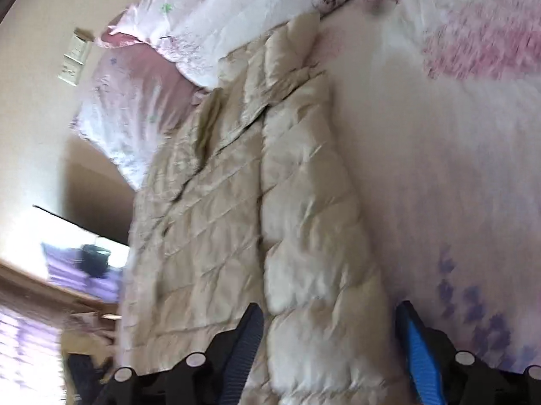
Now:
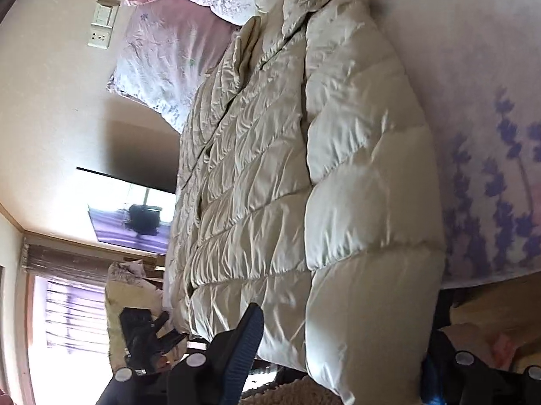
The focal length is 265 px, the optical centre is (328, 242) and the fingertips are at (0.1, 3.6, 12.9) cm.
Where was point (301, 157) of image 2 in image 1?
[260, 284]
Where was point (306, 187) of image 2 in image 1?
[264, 316]
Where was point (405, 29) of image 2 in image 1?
[364, 151]
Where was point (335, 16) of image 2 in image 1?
[294, 122]
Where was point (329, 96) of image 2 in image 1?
[288, 232]
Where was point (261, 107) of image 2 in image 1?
[218, 210]
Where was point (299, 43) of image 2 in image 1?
[256, 137]
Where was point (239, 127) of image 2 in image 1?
[195, 220]
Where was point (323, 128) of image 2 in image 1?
[284, 271]
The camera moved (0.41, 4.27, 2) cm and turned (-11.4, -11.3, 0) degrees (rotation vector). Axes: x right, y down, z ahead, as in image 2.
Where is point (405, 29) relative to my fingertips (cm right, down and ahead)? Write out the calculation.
Match in image 1: (364, 151)
Lens distortion: too large to triangulate
Depth by eye: about 12.0 cm
Right of the camera: about 4.8 cm
Down from the camera: about -13.2 cm
From the fingertips = (right, down, depth) - fingertips = (4.8, -13.2, 12.0) - (0.1, 3.6, 12.9) = (4.7, -16.8, -0.9) cm
Between the fingers? no
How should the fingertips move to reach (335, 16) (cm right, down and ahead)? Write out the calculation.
Match in image 1: (294, 122)
Lens distortion: too large to triangulate
Depth by eye: about 13.2 cm
Right of the camera: about 0.5 cm
Down from the camera: about -15.5 cm
From the fingertips = (right, down, depth) - fingertips = (0.5, -15.5, 13.2) - (0.1, 3.6, 12.9) = (0.4, -19.1, 0.3) cm
Between the fingers? no
